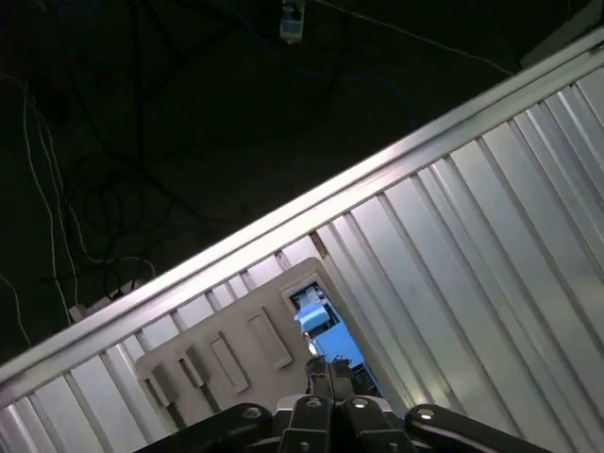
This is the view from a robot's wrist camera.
Report the depth value at the spot at x=567, y=236. Answer in mm. Leave out the unit.
385
Farther one, the spot at x=69, y=243 or the spot at x=492, y=299?
spot at x=69, y=243
How far off is the spot at x=564, y=266 from whoever took this picture? Answer in mm. Leave out the unit.
383
Tell me the distance from the camera to the spot at x=165, y=286. Answer in mm. Leave out the unit.
370
